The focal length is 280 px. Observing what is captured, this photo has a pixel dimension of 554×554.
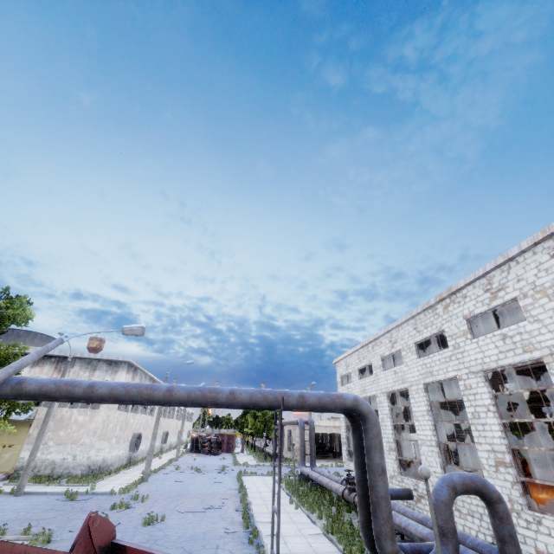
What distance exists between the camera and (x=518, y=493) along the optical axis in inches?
430

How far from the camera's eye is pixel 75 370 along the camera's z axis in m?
27.3

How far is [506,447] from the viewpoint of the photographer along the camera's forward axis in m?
11.6

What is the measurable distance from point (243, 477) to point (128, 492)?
37.9 feet

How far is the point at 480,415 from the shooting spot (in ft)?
42.2

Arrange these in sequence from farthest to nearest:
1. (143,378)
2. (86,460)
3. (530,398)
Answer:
(143,378)
(530,398)
(86,460)

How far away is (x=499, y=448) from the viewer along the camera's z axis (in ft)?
38.8

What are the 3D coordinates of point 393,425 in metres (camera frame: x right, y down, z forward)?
(8.31, 10.59, 19.77)

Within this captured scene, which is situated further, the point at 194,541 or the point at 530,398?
the point at 530,398

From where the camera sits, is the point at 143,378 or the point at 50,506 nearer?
the point at 50,506

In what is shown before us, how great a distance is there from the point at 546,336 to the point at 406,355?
9.03 m

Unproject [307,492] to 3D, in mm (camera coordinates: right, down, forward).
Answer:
(2224, 15568, 20047)

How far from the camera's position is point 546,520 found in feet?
32.4

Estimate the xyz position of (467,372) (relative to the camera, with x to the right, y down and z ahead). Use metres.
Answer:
(9.51, 4.79, 13.87)

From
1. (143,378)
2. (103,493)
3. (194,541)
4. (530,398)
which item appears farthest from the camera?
(143,378)

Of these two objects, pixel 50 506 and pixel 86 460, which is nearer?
pixel 50 506

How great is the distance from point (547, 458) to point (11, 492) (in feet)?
141

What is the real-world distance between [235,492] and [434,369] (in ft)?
56.4

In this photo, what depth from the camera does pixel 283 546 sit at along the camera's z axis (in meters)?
11.5

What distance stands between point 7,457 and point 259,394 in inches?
1147

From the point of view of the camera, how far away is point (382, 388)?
21.5 metres

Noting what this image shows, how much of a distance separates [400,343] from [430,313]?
376 centimetres

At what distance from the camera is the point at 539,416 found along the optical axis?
88.2 feet
